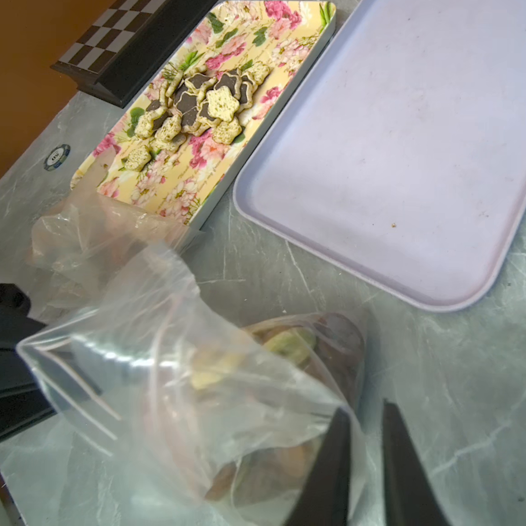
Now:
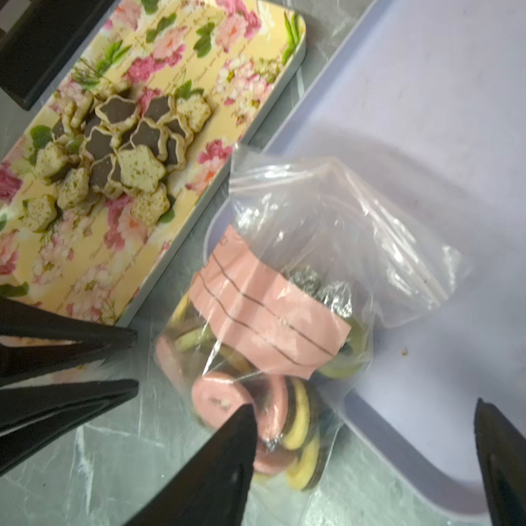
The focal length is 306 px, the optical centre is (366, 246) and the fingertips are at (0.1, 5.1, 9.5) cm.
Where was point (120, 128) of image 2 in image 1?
[204, 87]
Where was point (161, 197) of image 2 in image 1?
[235, 124]
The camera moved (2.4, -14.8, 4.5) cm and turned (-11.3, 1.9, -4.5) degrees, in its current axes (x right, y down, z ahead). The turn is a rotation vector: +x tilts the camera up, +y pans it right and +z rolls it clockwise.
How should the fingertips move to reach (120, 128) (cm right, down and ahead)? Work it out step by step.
In image 1: (204, 87)
Lens distortion: small
Without the rotation = (204, 87) rotated by (11.3, -1.9, 4.5) degrees = (184, -20)
Parallax in y = -20 − 128 = -148 px
Pixels from centre = -20 − 246 = -266 px
Depth = (focal length × move down − pixels from centre × move ahead) / parallax = (306 × (-14.8) − (-266) × 4.5) / (-148) = (-4528.8 − (-1197)) / (-148) = -3331.8 / (-148) = 22.5 cm
Right of the camera ≈ -18.1 cm
Down from the camera ≈ -8.1 cm
Offset = (right, down, depth) − fingertips = (-18.1, -8.1, 22.5) − (0.1, 5.1, 9.5) = (-18.2, -13.2, 13.0) cm
Between the fingers? no
